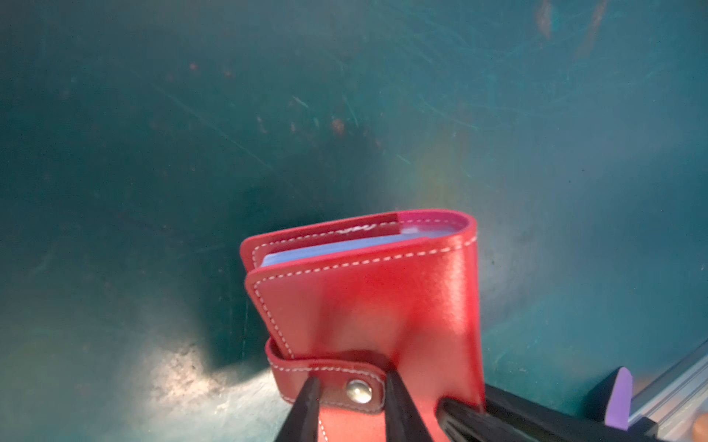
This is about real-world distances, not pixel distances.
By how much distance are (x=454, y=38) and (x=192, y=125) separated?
0.119m

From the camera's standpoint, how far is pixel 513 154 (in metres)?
0.140

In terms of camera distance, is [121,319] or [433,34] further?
[433,34]

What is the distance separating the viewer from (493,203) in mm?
140

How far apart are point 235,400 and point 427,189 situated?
0.410 ft

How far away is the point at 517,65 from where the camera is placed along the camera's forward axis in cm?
13.1

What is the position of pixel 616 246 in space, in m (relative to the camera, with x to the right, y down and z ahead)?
(0.208, 0.010, 0.193)

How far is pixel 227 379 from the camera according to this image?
10.4 centimetres

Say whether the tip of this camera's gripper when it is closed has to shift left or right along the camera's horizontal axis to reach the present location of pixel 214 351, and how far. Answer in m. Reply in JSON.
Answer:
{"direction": "left", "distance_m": 0.055}

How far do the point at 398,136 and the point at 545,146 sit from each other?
0.102m

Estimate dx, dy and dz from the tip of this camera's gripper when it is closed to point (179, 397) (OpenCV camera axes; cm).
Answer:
(-6.8, 1.0, 0.3)

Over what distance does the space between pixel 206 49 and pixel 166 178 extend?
0.043 m

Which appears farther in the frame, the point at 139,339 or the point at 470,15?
the point at 470,15

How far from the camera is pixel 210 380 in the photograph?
3.98 inches

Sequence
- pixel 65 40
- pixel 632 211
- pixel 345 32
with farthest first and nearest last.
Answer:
pixel 632 211 > pixel 345 32 > pixel 65 40

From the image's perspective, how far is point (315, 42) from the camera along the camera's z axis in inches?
3.75

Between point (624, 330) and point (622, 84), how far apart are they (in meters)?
0.195

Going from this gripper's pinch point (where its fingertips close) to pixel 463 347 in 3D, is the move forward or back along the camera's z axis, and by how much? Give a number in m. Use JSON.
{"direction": "back", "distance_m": 0.018}

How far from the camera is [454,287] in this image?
71 mm

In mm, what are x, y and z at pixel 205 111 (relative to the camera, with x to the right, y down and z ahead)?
(-51, -40, 87)

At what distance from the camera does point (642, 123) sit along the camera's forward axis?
0.587ft

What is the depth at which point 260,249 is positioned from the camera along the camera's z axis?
0.291 ft

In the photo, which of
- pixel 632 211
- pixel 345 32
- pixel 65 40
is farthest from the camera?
pixel 632 211

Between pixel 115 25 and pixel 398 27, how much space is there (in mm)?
99

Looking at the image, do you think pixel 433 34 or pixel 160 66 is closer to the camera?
pixel 160 66

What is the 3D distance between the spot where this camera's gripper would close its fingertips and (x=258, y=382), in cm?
4.4

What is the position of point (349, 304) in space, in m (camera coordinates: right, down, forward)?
(0.000, 0.021, 0.076)
